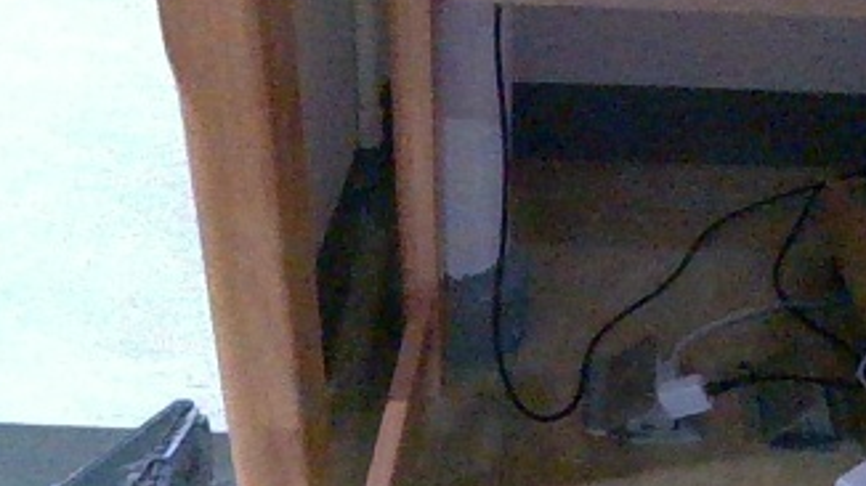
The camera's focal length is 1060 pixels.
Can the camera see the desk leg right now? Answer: Yes
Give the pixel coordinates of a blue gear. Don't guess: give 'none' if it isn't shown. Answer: none
